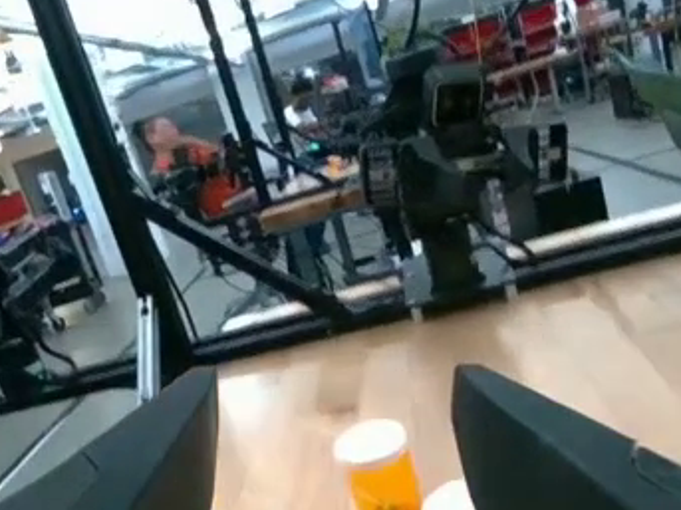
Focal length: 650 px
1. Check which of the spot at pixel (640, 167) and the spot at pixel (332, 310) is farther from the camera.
The spot at pixel (640, 167) lies farther out.
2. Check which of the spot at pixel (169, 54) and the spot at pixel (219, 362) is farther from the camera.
The spot at pixel (169, 54) lies farther out.
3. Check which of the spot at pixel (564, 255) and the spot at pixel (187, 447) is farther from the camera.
The spot at pixel (564, 255) lies farther out.
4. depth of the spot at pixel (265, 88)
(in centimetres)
The camera is 300.3 centimetres from the spot at pixel (265, 88).
